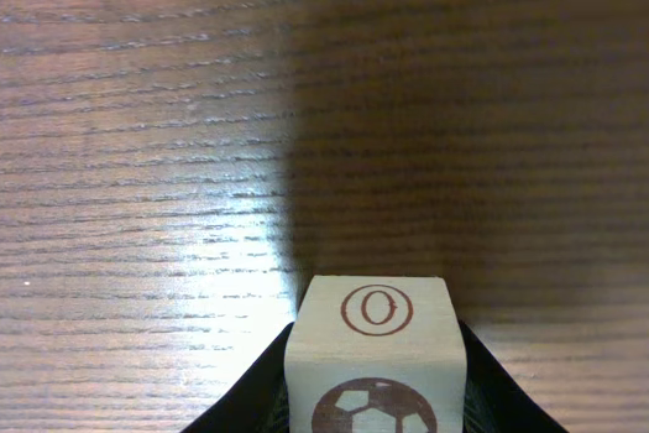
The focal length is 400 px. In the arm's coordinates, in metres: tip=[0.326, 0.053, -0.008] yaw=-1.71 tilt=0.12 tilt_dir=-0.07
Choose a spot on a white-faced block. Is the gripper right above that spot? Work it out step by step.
White-faced block: at (376, 351)
Going straight down, the gripper lands at: (368, 344)
Gap right in the image ≈ 0.003 m
Gap up in the image ≈ 0.018 m
Image right, in the arm's axes = (cos(yaw), sin(yaw)) = (cos(-1.71), sin(-1.71)) = (-0.139, -0.990)
Image up, in the arm's axes = (-sin(yaw), cos(yaw)) = (0.990, -0.139)
Move = gap right * image right + gap up * image up = 0.003 * (-0.139, -0.990) + 0.018 * (0.990, -0.139) = (0.017, -0.005) m
Goal = tip + move = (0.326, 0.053) + (0.017, -0.005) = (0.343, 0.048) m
Distance to move = sqrt(0.017^2 + (-0.005)^2) = 0.018 m
Lined up (within 0.02 m)? 0.018 < 0.02, so yes
